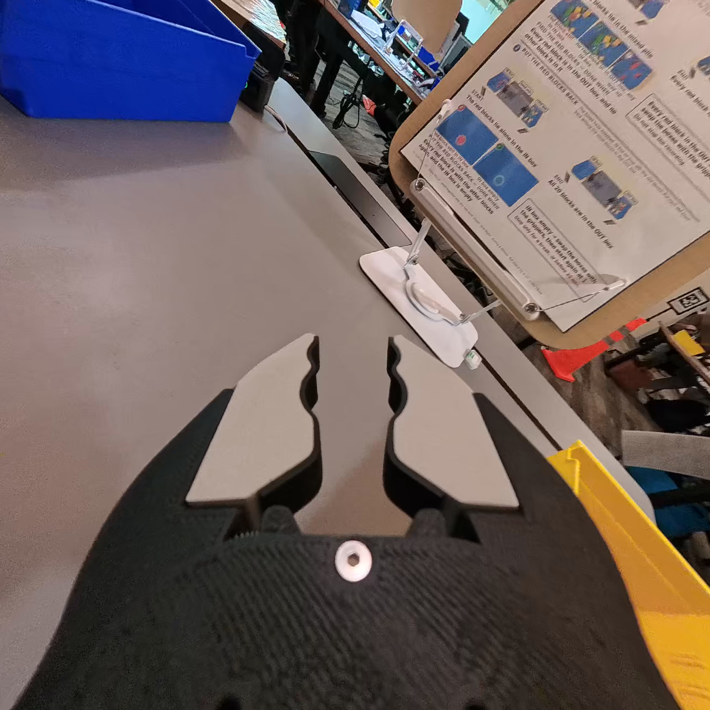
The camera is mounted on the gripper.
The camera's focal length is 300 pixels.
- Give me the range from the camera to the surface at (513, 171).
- 32.5 centimetres.
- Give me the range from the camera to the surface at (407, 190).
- 36.8 centimetres.
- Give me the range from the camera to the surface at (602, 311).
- 32.3 centimetres.
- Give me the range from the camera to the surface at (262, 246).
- 35.5 centimetres.
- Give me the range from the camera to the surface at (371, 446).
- 29.0 centimetres.
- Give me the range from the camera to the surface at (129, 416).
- 19.5 centimetres.
